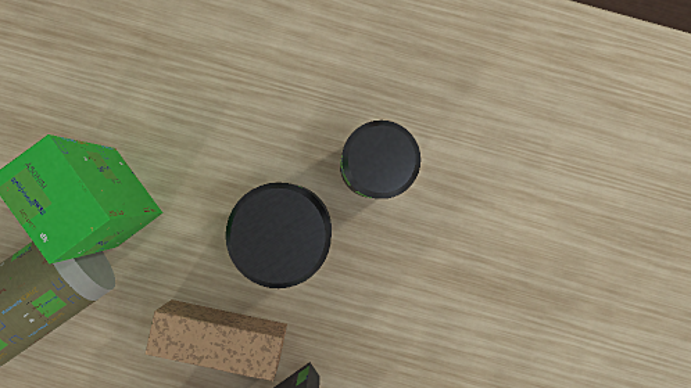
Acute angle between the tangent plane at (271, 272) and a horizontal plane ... 0 degrees
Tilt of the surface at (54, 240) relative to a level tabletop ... 0 degrees
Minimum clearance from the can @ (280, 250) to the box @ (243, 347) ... 0.042 meters
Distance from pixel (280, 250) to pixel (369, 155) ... 0.091 meters
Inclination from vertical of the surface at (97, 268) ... 0 degrees
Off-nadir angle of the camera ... 1 degree
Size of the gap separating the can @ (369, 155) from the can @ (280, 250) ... 0.024 meters
